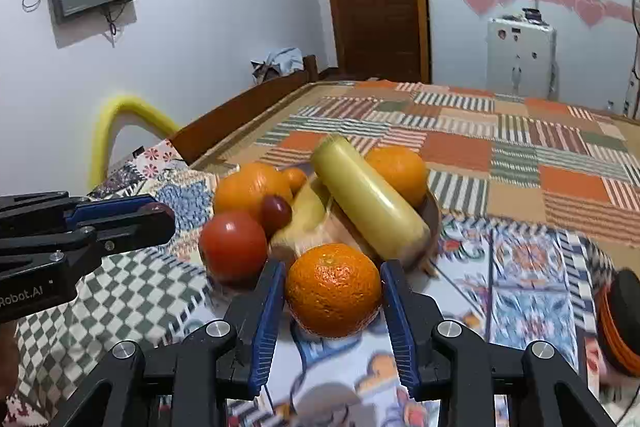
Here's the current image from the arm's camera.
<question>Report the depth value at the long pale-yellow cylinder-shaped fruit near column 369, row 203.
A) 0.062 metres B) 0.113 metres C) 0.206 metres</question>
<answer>C</answer>
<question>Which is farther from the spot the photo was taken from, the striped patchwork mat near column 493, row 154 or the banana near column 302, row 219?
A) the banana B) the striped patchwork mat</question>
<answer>B</answer>
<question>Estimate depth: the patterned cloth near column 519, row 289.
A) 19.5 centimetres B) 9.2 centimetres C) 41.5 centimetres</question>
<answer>A</answer>
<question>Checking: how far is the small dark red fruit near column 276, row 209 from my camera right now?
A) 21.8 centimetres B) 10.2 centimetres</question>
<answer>A</answer>
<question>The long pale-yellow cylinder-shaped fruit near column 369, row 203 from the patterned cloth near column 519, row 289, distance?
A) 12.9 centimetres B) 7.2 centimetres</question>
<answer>A</answer>
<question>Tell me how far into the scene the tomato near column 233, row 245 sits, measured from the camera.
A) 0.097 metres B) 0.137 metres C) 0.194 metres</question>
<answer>C</answer>
